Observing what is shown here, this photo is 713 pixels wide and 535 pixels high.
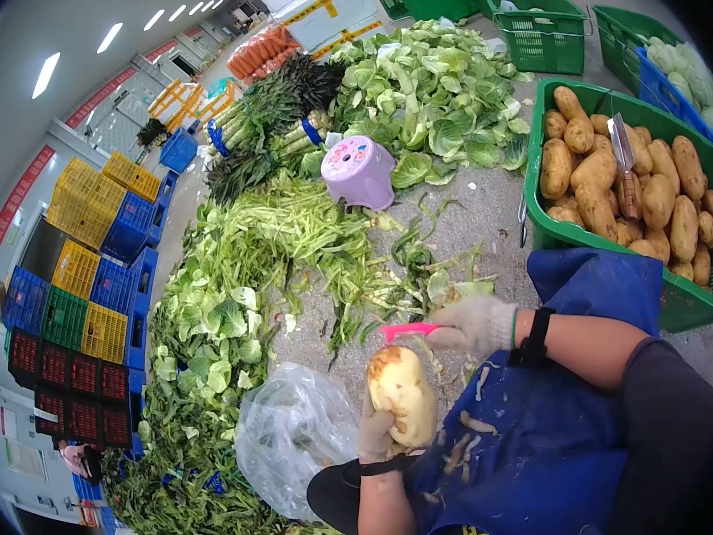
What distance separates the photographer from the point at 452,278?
2.603 feet

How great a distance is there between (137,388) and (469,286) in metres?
2.166

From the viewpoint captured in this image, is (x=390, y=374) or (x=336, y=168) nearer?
(x=390, y=374)

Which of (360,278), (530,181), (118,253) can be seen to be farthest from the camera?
(118,253)

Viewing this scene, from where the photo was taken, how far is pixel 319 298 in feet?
3.304

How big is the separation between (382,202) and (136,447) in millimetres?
2171

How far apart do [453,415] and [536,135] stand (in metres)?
0.567

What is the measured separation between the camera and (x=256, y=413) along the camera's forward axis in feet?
2.535

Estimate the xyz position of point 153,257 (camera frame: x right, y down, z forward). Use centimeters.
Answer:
(-186.8, -8.7, 202.8)

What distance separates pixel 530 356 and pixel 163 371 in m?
1.597

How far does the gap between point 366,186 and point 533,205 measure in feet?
2.077

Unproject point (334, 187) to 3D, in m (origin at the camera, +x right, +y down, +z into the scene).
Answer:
(-0.079, -0.296, 0.981)

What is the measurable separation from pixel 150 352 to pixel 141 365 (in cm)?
41.7

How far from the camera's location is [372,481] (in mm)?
308

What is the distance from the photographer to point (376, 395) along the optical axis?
31.3 cm

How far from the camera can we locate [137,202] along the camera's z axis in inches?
87.61

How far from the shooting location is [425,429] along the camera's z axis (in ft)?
1.021

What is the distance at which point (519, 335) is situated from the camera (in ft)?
0.943

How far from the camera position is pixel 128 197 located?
6.794ft

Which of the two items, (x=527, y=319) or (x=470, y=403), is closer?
(x=527, y=319)

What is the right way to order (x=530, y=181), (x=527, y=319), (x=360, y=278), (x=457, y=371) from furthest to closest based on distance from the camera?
(x=360, y=278), (x=457, y=371), (x=530, y=181), (x=527, y=319)

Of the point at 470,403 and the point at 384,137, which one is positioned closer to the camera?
the point at 470,403

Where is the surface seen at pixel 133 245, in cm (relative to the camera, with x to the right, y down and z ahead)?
(-238.1, -22.7, 221.5)
